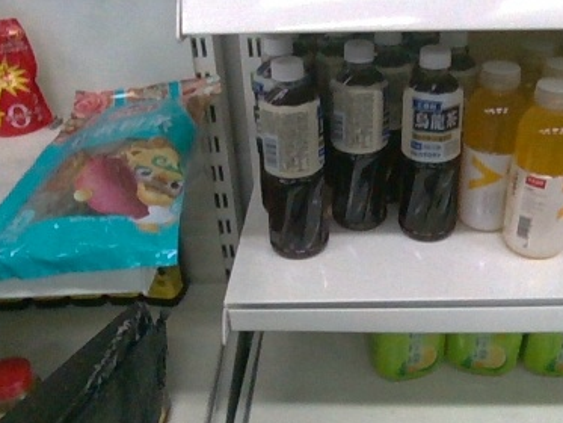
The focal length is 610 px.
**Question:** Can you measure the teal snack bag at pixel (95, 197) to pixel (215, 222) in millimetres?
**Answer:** 387

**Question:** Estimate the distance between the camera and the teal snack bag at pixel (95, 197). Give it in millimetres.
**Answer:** 597

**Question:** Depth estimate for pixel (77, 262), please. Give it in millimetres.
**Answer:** 555

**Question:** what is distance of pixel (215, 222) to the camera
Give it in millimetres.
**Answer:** 976

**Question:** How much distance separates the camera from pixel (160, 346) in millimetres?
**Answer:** 114

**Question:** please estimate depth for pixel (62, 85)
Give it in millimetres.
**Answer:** 855

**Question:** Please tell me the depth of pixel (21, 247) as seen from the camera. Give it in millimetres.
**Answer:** 563

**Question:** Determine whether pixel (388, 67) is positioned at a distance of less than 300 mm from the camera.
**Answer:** nope

